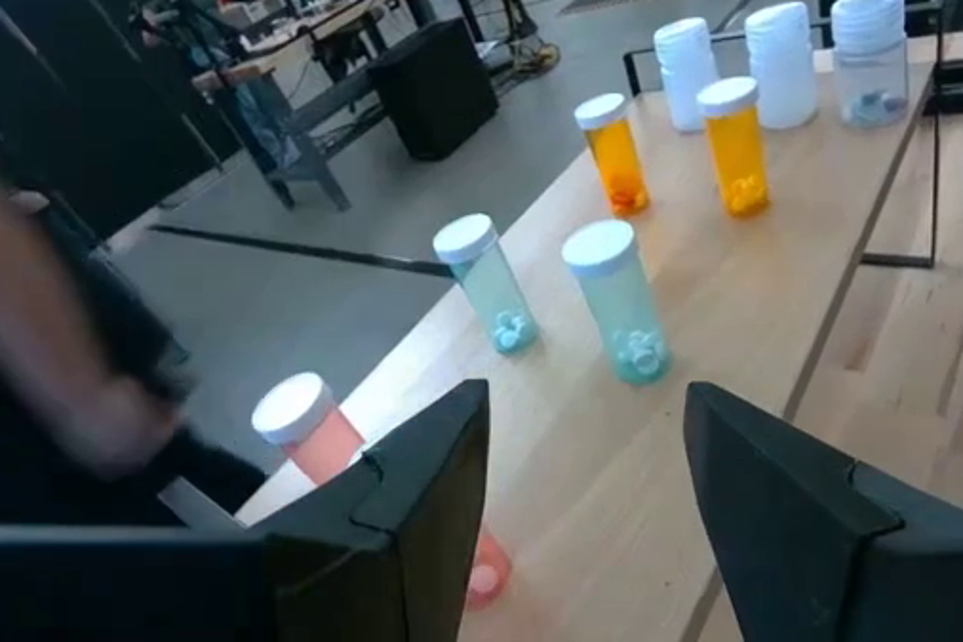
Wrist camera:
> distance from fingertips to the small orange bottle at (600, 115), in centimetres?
22.6 centimetres.
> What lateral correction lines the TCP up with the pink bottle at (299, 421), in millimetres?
89 millimetres left.
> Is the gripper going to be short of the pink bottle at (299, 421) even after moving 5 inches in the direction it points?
No.
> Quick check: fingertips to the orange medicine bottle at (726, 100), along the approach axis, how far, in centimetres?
18.5 centimetres.
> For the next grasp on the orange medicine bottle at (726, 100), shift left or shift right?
Right.
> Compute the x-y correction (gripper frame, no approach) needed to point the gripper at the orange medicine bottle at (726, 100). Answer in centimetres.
6.9 centimetres right, 4.8 centimetres up.
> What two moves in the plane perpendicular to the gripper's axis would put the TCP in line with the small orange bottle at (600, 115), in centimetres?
1.8 centimetres right, 3.9 centimetres up.
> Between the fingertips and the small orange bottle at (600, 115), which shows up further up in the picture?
The small orange bottle at (600, 115).
